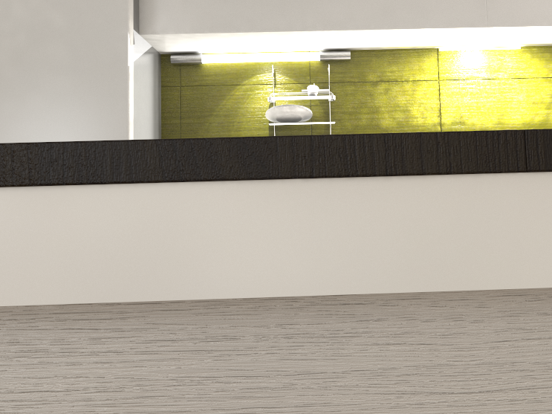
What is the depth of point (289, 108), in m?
2.529
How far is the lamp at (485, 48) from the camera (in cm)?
268.9
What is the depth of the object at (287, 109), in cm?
255.4
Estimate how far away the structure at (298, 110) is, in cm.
259.2
